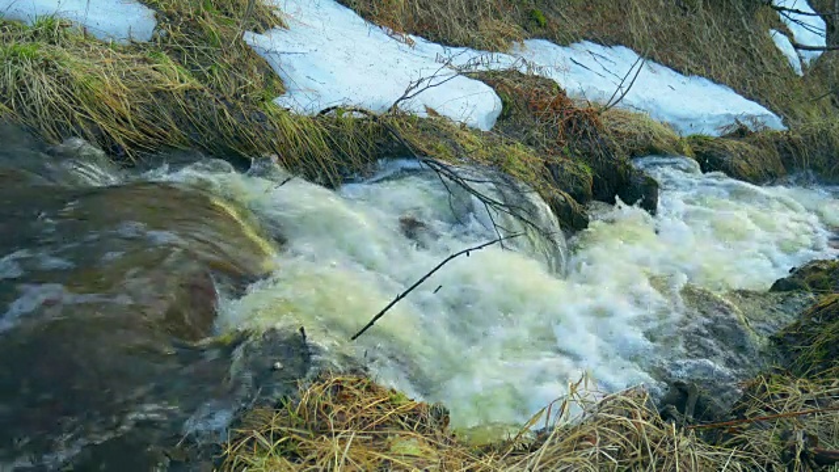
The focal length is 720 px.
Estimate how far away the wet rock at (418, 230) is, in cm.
459.8
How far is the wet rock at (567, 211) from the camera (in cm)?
549.2
